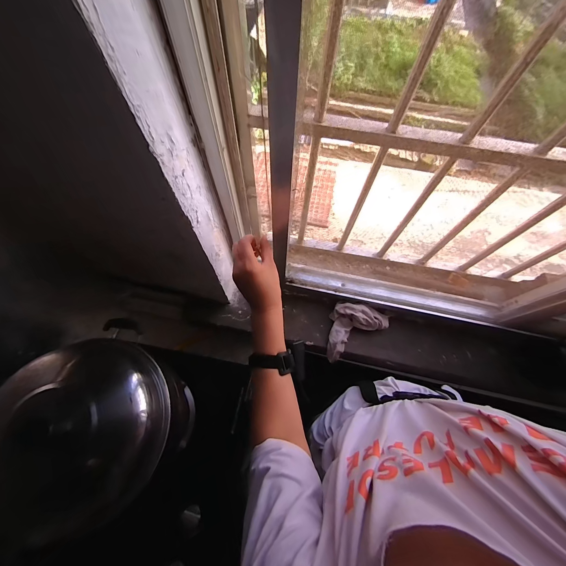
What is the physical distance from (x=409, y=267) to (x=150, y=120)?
686 millimetres

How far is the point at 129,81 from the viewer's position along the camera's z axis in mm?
205

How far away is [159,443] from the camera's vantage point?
412 mm

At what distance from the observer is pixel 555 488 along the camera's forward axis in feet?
0.54

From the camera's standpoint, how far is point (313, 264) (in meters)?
0.74

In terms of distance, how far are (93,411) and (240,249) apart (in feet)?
1.06

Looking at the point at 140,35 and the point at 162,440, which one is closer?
the point at 140,35

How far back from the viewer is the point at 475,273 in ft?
2.34

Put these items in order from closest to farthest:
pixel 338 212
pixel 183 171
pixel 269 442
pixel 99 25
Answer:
pixel 99 25 < pixel 183 171 < pixel 269 442 < pixel 338 212

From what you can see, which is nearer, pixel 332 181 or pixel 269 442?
pixel 269 442

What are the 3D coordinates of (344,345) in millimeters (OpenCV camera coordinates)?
(157, 160, 644)

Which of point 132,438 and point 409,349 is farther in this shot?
point 409,349

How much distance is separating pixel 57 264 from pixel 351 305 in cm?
74.8

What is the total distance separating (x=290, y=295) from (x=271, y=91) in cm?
50.4

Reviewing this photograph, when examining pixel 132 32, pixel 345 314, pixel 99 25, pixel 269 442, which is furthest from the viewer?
pixel 345 314

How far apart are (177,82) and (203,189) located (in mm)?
136

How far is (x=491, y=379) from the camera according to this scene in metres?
0.64

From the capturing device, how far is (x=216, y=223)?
0.45 m

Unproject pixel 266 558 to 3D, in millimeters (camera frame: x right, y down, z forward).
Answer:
(-15, 252, 229)

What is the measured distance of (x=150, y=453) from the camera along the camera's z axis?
405 millimetres

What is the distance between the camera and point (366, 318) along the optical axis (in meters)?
0.64

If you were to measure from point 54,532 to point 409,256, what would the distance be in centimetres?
96.5

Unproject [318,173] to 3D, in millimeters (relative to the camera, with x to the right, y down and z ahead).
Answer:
(124, -382, 873)
